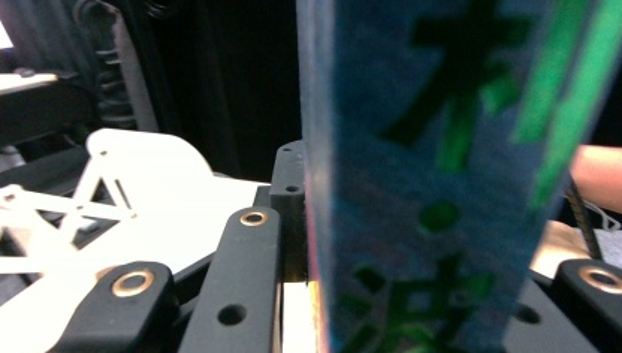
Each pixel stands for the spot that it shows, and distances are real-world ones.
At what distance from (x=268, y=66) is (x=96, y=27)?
90.1 cm

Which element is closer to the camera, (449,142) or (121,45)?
(449,142)

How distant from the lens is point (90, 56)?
1626mm

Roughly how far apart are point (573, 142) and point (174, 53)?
146.0 cm

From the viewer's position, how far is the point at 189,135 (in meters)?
1.467

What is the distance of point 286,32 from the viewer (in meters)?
1.133

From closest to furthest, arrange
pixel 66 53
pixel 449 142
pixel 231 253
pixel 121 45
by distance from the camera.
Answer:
pixel 449 142 < pixel 231 253 < pixel 121 45 < pixel 66 53

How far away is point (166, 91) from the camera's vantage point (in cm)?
131.8

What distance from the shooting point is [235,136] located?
1.400 m

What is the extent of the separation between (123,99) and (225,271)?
6.211ft

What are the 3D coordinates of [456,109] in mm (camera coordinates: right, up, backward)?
(17, 8, -37)

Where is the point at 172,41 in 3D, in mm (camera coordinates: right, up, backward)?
(-540, 528, -1263)

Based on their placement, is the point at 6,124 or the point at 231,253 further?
the point at 6,124

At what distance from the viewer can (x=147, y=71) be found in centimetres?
123.5

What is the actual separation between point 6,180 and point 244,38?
1043 mm

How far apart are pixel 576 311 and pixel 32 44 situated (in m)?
2.464

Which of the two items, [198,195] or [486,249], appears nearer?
[486,249]

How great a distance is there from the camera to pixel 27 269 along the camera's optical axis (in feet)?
0.983

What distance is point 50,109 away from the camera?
1.066 meters

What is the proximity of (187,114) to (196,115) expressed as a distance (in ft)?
0.144

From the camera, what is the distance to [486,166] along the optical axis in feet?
0.130

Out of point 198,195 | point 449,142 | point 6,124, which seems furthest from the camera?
point 6,124

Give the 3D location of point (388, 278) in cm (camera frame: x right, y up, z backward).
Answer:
(1.1, -1.5, -4.8)
